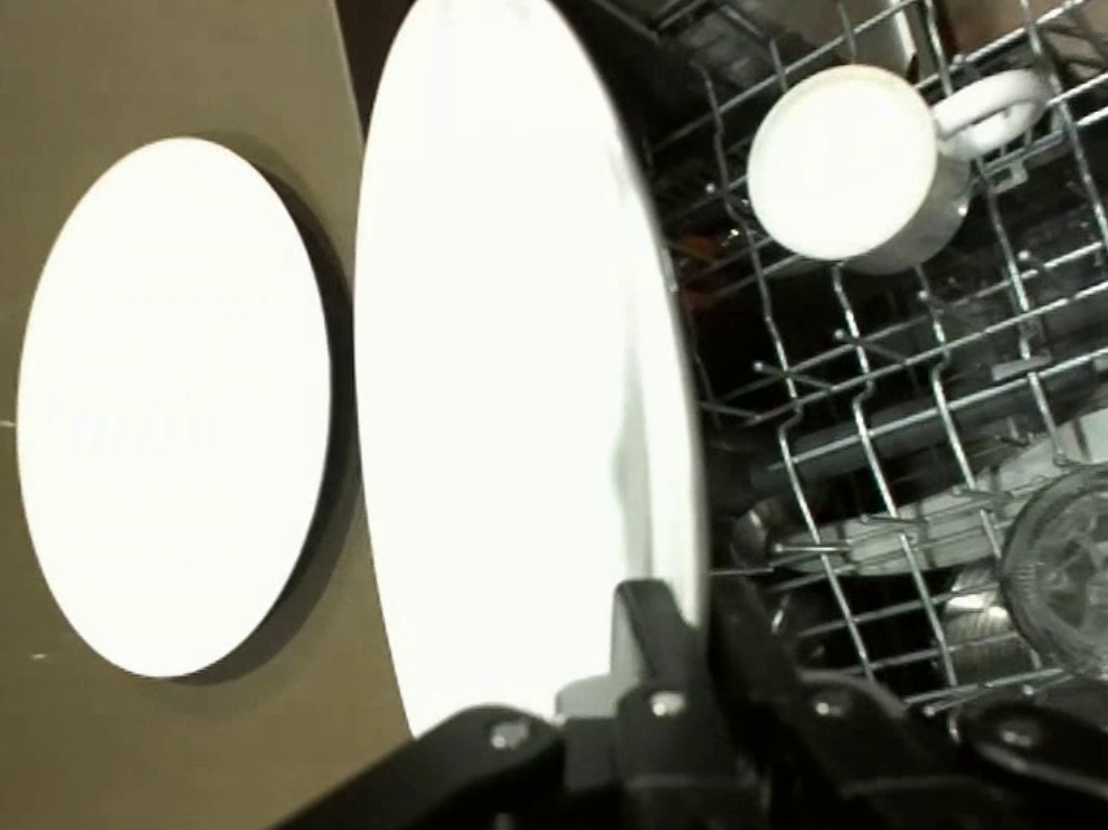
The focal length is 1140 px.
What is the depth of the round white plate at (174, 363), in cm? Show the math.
Actual span ≈ 20.0 cm
Opposite edges: (157, 675), (190, 141)
Apparent span = √((190 − 157)² + (675 − 141)²) = 535 px
Distance from the camera = focal length × actual span ÷ apparent span = 1140 × 20.0 ÷ 535 = 42.6 cm
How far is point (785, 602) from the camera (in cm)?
63.3
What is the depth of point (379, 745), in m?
0.377
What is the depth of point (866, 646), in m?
0.609
